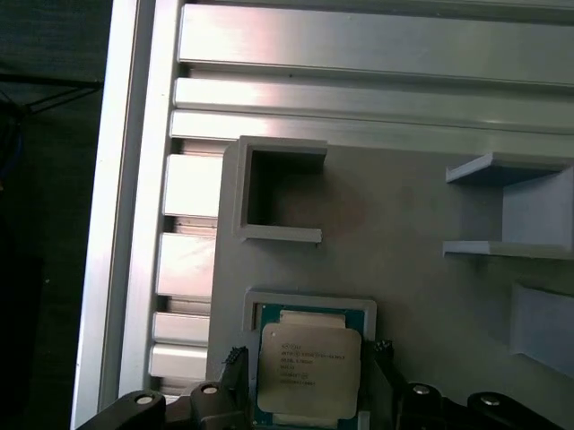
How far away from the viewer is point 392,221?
16.9 cm

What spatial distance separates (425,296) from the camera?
166mm

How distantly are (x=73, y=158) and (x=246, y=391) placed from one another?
113.3cm

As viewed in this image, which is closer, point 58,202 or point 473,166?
point 473,166

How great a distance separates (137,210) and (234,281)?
0.204ft

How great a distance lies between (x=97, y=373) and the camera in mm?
175

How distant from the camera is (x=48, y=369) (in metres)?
1.007

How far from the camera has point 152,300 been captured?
17.7 cm

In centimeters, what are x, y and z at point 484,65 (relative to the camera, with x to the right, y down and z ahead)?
(10.0, -7.8, 17.7)

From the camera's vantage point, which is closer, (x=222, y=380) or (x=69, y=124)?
(x=222, y=380)

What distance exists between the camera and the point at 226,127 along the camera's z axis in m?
0.181

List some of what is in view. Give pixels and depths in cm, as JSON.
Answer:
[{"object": "cpu", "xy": [309, 368], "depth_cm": 14.8}]

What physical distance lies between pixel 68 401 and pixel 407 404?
3.949ft

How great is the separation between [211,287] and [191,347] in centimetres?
3.2

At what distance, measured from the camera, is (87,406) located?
174mm

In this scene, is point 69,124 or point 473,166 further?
point 69,124

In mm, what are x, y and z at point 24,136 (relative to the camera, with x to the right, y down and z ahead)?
(-783, -250, 1052)

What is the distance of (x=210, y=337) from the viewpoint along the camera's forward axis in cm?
16.8
